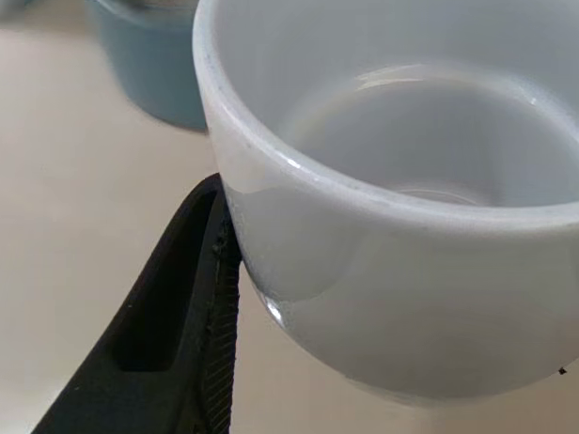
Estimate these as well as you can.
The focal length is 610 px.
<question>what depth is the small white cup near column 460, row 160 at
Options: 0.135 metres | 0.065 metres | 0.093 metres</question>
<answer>0.135 metres</answer>
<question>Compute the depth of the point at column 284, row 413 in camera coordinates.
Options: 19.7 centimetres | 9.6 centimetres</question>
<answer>19.7 centimetres</answer>
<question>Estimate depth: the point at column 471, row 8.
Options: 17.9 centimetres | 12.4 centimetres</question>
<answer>12.4 centimetres</answer>
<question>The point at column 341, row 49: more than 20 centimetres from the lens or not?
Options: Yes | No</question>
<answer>No</answer>
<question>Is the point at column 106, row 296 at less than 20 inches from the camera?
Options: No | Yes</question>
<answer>Yes</answer>
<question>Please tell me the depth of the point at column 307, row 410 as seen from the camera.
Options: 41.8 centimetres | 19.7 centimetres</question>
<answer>19.7 centimetres</answer>
